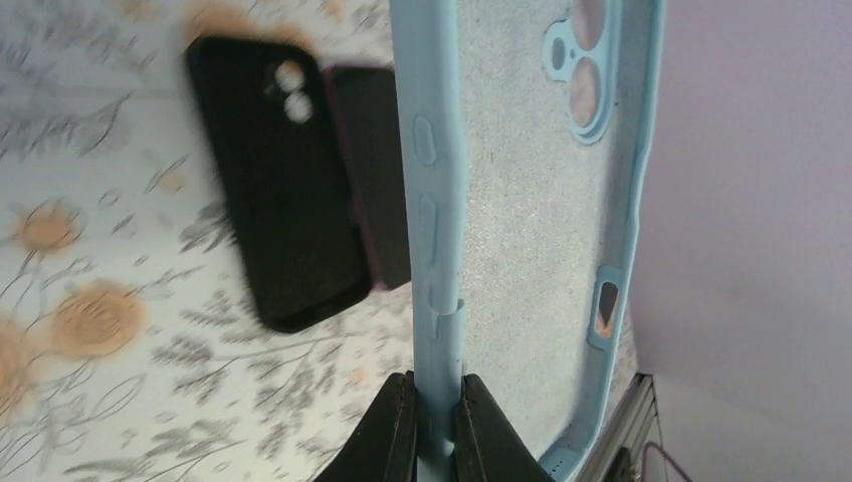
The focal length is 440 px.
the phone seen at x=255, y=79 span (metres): 0.152
